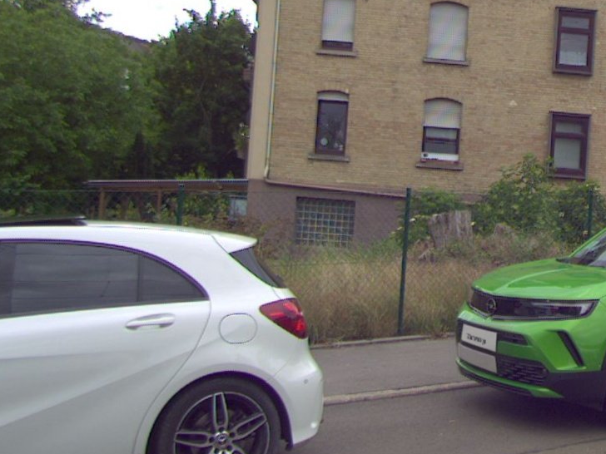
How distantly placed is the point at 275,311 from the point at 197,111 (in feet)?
190

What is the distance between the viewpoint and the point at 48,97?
146ft

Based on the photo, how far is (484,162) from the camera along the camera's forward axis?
2497cm

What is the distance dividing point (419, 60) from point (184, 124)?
35.7 m

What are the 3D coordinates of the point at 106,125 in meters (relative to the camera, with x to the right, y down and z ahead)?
(-10.07, -5.26, 46.91)

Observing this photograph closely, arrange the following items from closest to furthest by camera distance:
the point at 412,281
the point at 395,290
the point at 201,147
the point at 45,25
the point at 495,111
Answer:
the point at 395,290
the point at 412,281
the point at 495,111
the point at 45,25
the point at 201,147

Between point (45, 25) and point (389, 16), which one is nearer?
point (389, 16)

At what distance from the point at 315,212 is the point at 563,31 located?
31.3 ft

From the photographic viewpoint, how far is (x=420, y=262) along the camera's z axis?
11.1m

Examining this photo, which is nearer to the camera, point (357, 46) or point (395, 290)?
point (395, 290)

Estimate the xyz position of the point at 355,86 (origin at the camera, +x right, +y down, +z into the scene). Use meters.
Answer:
(1.65, -4.19, 25.53)

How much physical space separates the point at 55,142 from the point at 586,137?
3510cm

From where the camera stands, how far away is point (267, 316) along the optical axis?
4722 mm

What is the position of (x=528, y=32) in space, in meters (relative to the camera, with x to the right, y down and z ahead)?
(6.96, -5.85, 24.67)

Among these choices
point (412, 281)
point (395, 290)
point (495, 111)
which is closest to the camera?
point (395, 290)

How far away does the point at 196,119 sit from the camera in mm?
59230

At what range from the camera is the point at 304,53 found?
84.5ft

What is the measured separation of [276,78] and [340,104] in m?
2.07

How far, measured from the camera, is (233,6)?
55.2 meters

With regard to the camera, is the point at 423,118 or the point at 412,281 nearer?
the point at 412,281

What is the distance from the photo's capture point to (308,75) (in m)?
25.8

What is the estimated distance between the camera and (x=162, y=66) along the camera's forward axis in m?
58.5

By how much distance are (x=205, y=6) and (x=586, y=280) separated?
52358 millimetres
